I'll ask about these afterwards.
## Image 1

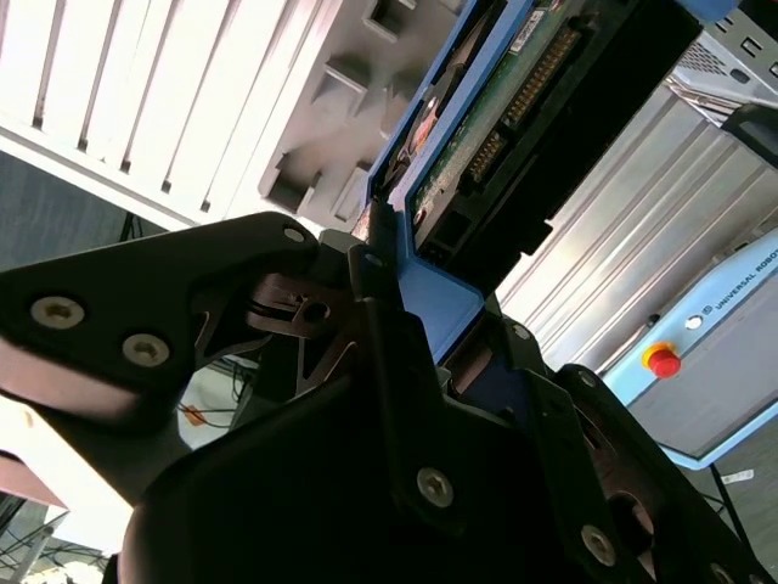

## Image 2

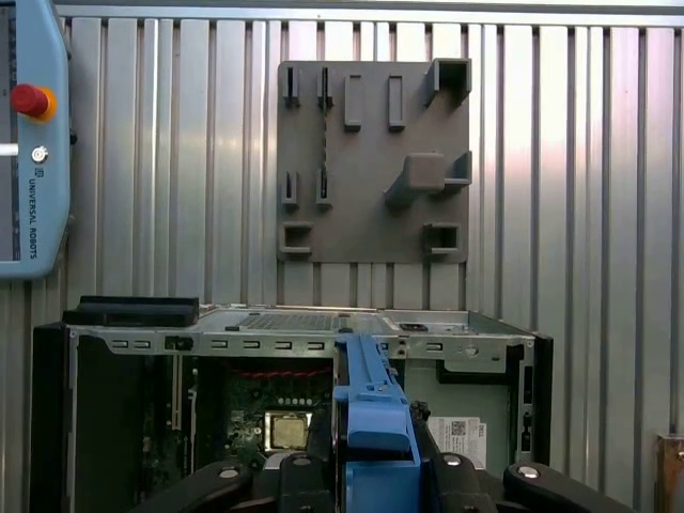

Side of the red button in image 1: right.
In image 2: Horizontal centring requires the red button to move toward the right.
